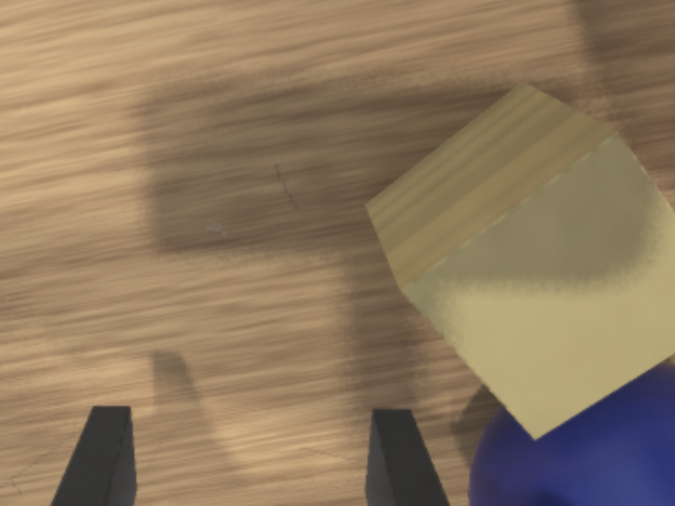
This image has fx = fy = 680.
My fingers reach the cube once I move 3.8 cm to the right, 3.3 cm up and 0.2 cm back.
My fingers reach the spot at pixel (333, 301) once I move 1.5 cm to the right, 0.8 cm up and 3.1 cm forward.
My fingers reach the spot at pixel (453, 2) once I move 3.2 cm to the right, 6.2 cm up and 3.1 cm forward.
The left-right offset of the ball with respect to the end effector is 4.9 cm to the right.
